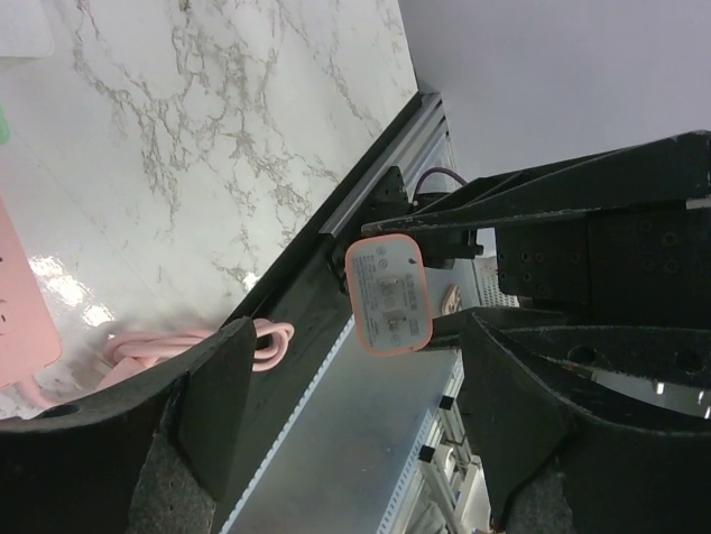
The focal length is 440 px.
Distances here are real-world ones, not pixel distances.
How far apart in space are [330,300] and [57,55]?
13.61 inches

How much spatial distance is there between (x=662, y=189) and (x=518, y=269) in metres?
0.079

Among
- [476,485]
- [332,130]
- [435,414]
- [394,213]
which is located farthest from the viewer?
[476,485]

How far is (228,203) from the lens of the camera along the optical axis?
15.45 inches

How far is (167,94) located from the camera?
1.090 feet

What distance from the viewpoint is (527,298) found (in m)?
0.220

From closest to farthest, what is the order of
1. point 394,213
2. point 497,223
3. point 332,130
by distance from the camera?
point 497,223 → point 332,130 → point 394,213

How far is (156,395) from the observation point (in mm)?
81

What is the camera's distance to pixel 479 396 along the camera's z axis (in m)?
0.120

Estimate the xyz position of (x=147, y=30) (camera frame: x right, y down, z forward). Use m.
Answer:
(-0.149, -0.170, 0.315)

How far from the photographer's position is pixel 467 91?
728 mm

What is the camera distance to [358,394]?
61.0cm

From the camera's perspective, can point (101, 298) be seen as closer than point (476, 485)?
Yes

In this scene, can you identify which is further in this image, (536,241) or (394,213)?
(394,213)

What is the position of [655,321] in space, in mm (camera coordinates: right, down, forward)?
(114, 21, 164)

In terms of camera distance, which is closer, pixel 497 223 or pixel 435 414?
pixel 497 223

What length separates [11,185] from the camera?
0.841 ft

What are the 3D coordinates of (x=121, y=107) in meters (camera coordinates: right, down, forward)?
(-0.162, -0.111, 0.305)

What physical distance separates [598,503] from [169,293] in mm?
342

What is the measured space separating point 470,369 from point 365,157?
0.490 m

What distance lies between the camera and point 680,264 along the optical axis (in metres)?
0.154

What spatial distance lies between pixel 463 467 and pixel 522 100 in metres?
0.776

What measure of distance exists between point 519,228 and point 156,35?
29.2 cm
